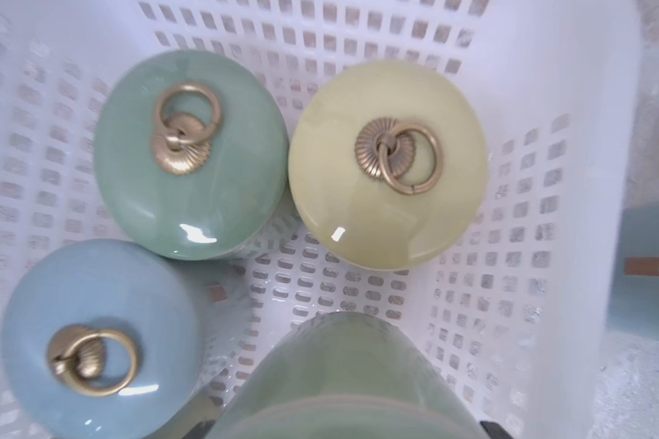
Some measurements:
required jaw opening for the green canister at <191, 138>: 76 mm
